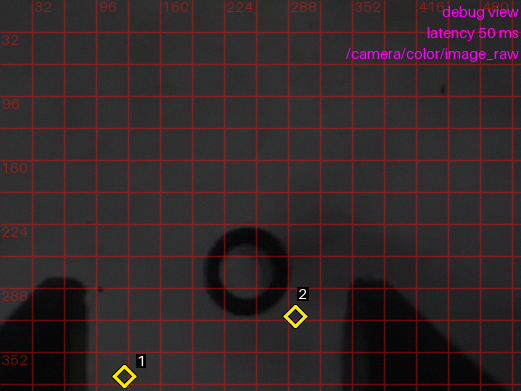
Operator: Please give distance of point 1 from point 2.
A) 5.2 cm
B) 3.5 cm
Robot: A
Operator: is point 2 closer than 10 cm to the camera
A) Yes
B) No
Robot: B
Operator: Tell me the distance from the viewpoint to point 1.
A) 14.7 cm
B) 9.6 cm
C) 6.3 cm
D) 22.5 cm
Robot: D
